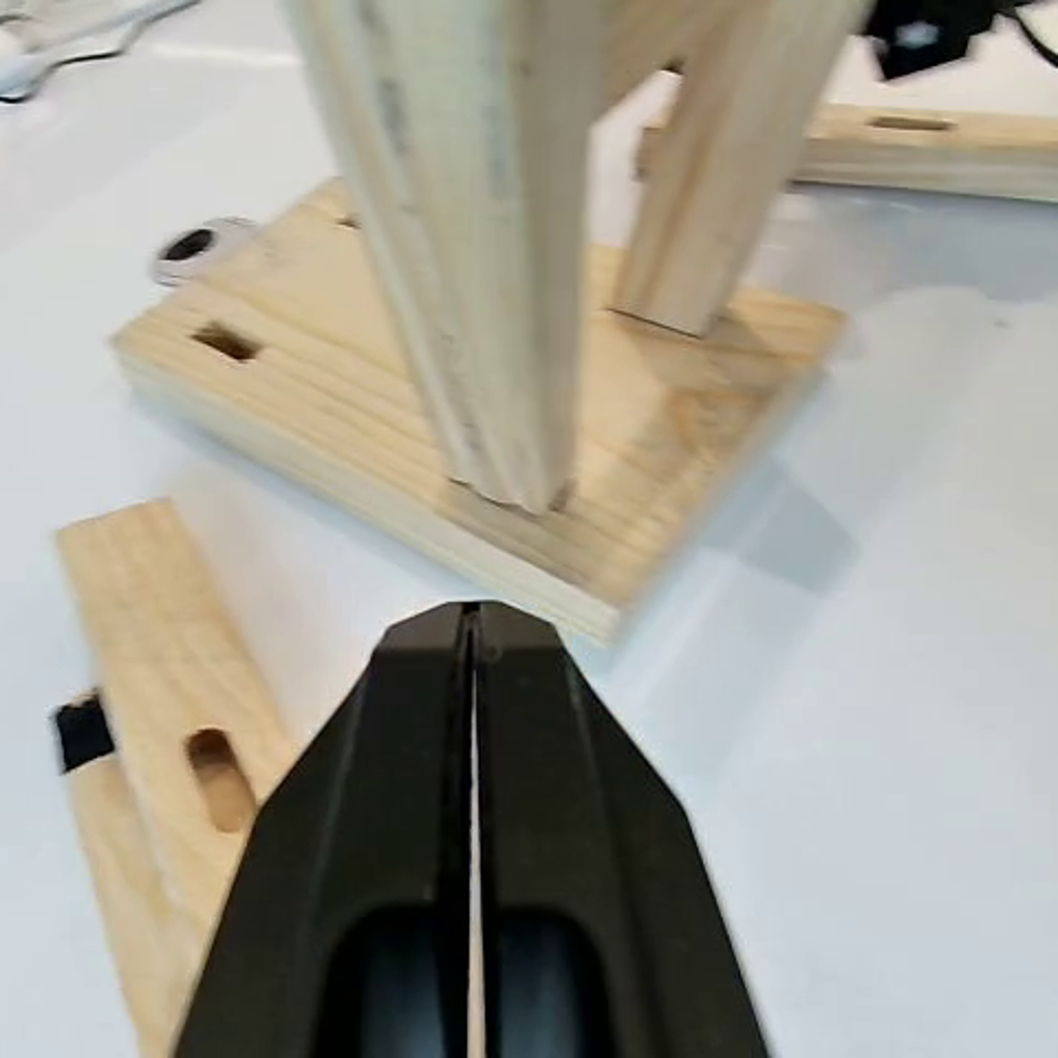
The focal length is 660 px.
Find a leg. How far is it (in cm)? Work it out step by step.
Location: (730, 144)
Edge pixels: (671, 122), (787, 176)
Apparent span = √((787 - 671)² + (176 - 122)²) = 128 px
Physical span ≈ 3.5 cm
Depth = focal length · physical span / apparent span = 660 · 3.5 / 128 = 18.0 cm
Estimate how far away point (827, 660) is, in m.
0.180
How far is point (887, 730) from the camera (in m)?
0.168
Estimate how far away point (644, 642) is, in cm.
19.0
